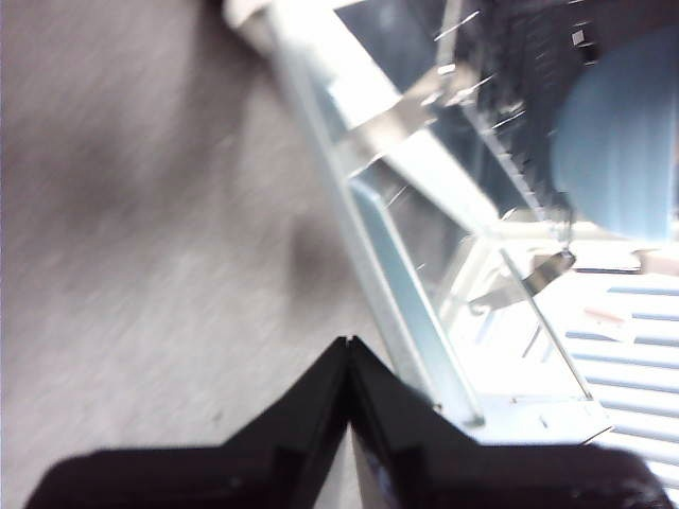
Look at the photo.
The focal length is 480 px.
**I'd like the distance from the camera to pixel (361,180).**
Around 0.160 m.

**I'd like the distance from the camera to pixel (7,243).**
Around 0.143 m.

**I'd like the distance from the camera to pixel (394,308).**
Around 0.140 m.

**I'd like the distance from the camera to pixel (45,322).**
Around 0.152 m.

